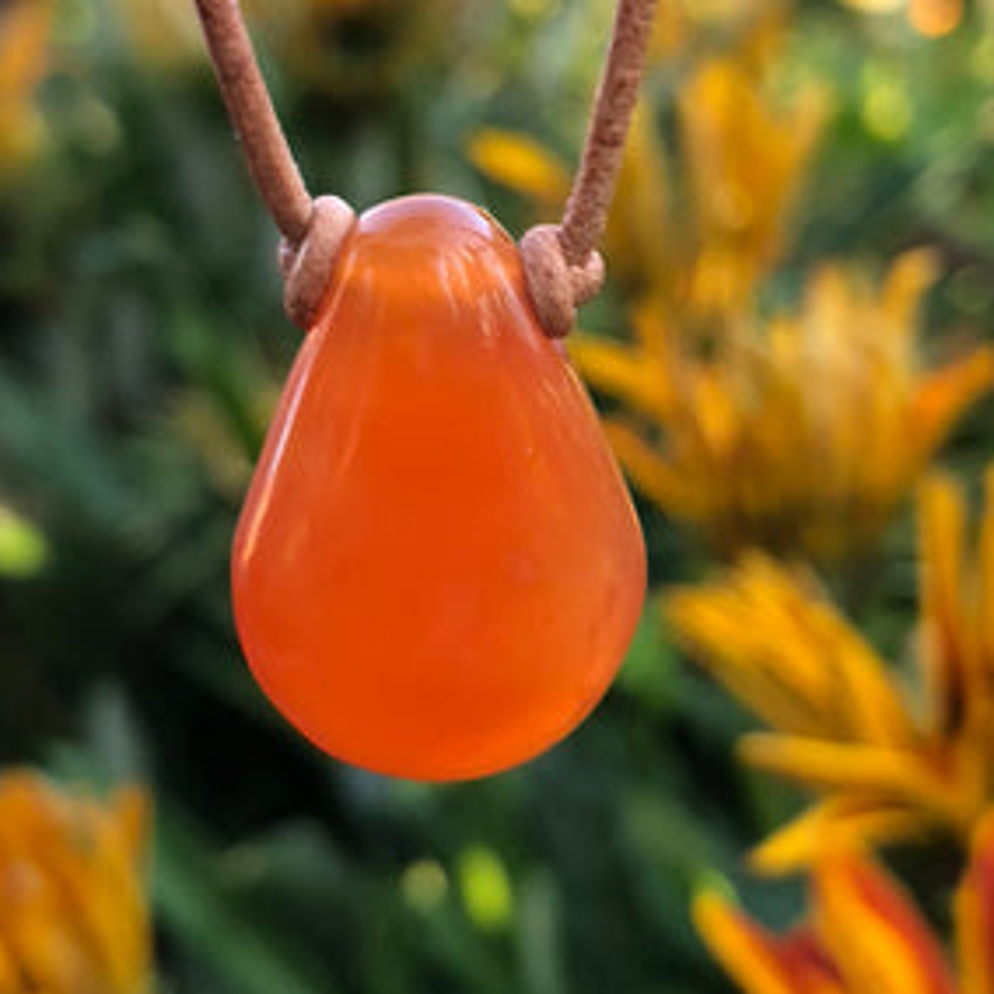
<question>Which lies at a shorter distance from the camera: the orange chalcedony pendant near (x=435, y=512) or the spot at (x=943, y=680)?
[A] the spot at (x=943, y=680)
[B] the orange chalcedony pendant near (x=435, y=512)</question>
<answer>[B] the orange chalcedony pendant near (x=435, y=512)</answer>
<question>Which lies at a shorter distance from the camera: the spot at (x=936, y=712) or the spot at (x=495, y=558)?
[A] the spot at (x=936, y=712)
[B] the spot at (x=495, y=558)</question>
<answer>[B] the spot at (x=495, y=558)</answer>
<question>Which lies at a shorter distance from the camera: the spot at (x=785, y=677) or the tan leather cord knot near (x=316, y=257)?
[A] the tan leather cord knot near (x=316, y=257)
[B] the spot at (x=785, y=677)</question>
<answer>[A] the tan leather cord knot near (x=316, y=257)</answer>
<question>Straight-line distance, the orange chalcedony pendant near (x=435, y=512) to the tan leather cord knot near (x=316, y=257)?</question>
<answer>0.5 inches</answer>
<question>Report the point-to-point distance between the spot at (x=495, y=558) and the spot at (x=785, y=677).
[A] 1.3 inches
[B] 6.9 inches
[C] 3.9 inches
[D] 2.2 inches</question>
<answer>[D] 2.2 inches</answer>
